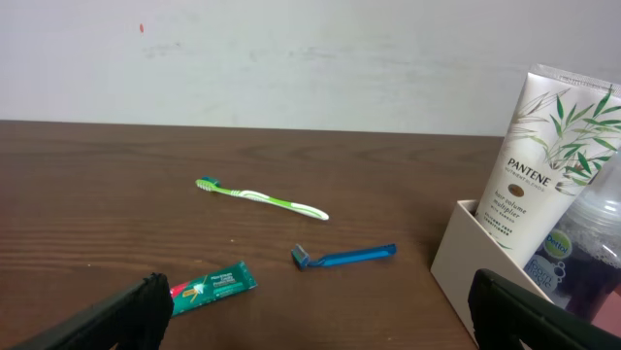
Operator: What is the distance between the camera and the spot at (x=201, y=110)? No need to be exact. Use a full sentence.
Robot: Measured from the camera, the spot at (x=201, y=110) is 587 millimeters away.
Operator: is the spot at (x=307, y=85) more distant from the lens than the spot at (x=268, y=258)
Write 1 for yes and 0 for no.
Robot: 1
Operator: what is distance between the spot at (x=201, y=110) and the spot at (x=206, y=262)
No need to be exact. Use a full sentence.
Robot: The distance from the spot at (x=201, y=110) to the spot at (x=206, y=262) is 355 millimeters.
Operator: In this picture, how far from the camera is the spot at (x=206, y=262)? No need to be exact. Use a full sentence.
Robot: Measured from the camera, the spot at (x=206, y=262) is 319 millimeters away.
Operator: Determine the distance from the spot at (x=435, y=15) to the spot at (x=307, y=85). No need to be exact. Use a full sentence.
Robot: From the spot at (x=435, y=15) to the spot at (x=307, y=85) it is 251 millimeters.
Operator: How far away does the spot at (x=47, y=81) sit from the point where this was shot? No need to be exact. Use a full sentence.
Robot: From the look of it, the spot at (x=47, y=81) is 532 millimeters from the camera.
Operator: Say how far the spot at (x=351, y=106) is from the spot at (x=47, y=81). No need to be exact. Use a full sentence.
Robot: The spot at (x=351, y=106) and the spot at (x=47, y=81) sit about 536 millimeters from each other.
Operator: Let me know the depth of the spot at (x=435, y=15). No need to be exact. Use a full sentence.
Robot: Looking through the camera, the spot at (x=435, y=15) is about 540 millimeters away.
